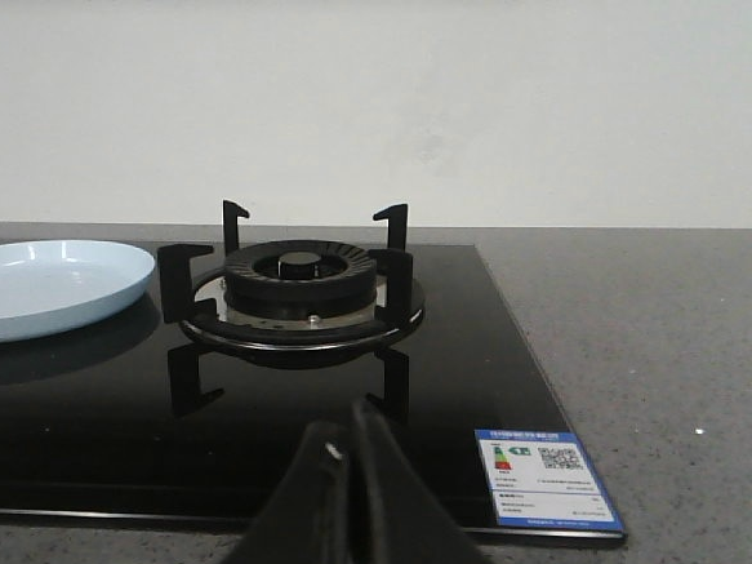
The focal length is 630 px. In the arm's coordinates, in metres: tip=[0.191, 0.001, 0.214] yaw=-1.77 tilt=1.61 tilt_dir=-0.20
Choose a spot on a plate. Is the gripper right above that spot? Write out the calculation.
Plate: at (17, 291)
Spot straight below the gripper: below the image
Error right in the image ≈ -0.253 m
Error up in the image ≈ 0.361 m
Image right, in the arm's axes = (cos(yaw), sin(yaw)) = (cos(-1.77), sin(-1.77)) = (-0.198, -0.980)
Image up, in the arm's axes = (-sin(yaw), cos(yaw)) = (0.980, -0.198)
Move = error right * image right + error up * image up = -0.253 * (-0.198, -0.980) + 0.361 * (0.980, -0.198) = (0.404, 0.176) m
New position = tip + move = (0.191, 0.001) + (0.404, 0.176) = (0.595, 0.177) m
Length of the move = sqrt(0.404^2 + 0.176^2) = 0.441 m
Lined up (within 0.02 m)? 0.441 >= 0.02, so no
